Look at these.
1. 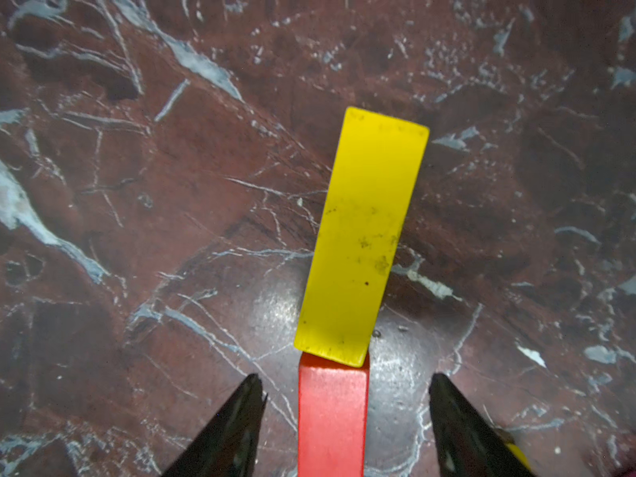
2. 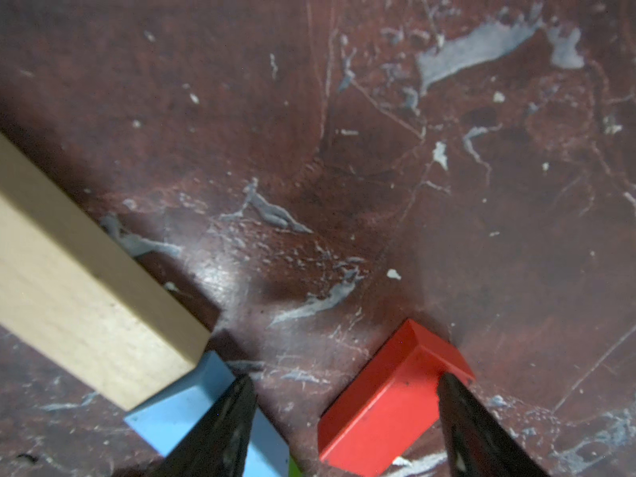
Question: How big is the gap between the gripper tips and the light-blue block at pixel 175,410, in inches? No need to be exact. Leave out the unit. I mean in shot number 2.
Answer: 2

